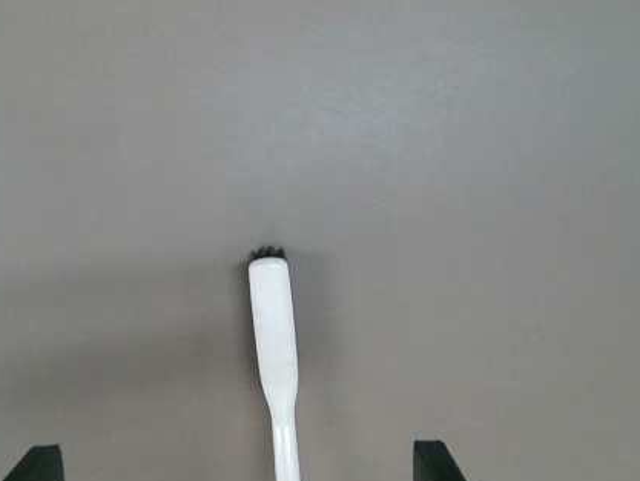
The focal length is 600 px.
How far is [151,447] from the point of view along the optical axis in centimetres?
62.8

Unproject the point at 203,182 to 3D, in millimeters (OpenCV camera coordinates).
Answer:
(-119, -59, 598)

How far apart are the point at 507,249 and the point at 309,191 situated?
0.706 ft

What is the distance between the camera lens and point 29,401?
612mm

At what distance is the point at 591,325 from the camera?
0.650 meters

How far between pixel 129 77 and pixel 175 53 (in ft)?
0.171

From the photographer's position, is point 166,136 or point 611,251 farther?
point 611,251

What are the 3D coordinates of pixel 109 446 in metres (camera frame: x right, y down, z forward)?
(-0.226, 0.222, 0.624)

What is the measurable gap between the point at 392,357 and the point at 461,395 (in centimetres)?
8.7

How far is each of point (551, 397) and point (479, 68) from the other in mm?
356

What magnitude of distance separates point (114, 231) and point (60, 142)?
104 millimetres

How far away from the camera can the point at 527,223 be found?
0.630 meters

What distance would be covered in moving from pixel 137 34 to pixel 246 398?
0.390 metres

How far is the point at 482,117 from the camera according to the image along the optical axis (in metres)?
0.613

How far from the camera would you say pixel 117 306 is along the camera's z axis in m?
0.607

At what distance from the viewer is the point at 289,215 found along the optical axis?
0.609 m

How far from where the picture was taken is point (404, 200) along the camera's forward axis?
0.617 m

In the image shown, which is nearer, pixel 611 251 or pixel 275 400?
pixel 275 400

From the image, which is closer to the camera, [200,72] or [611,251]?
[200,72]

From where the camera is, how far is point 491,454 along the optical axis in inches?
25.90

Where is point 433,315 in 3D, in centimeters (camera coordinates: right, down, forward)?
(11.8, 7.9, 63.4)
